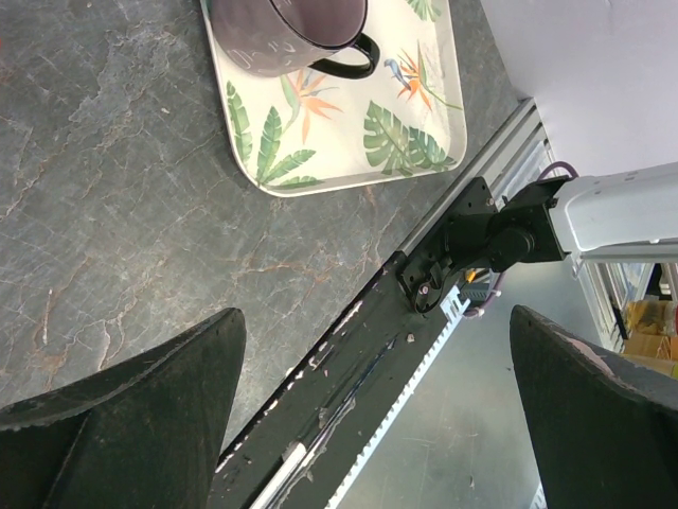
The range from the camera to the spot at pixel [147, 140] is 330 millimeters.
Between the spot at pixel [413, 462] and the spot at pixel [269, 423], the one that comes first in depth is the spot at pixel [269, 423].
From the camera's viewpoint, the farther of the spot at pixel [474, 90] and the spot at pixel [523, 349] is the spot at pixel [474, 90].
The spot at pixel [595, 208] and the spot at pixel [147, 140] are 361 millimeters apart.
